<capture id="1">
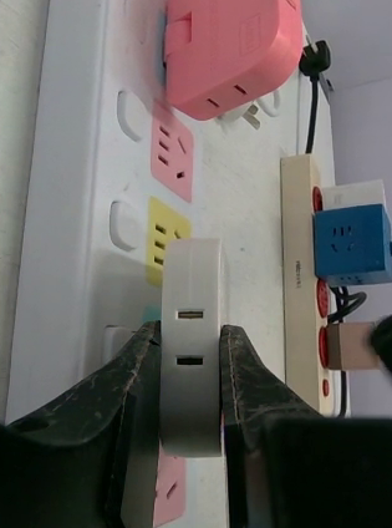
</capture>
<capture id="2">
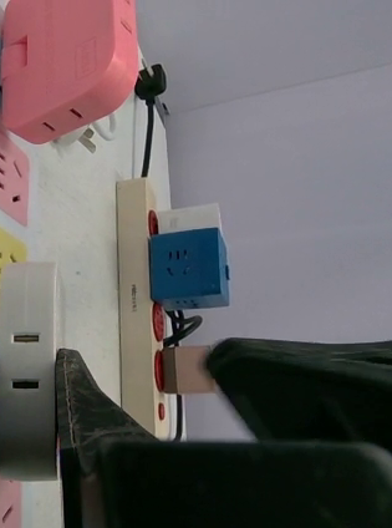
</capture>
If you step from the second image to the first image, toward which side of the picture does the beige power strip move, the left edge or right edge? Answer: right edge
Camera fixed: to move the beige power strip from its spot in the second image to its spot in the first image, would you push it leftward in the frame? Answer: no
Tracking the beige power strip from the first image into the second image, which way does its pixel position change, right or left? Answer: left
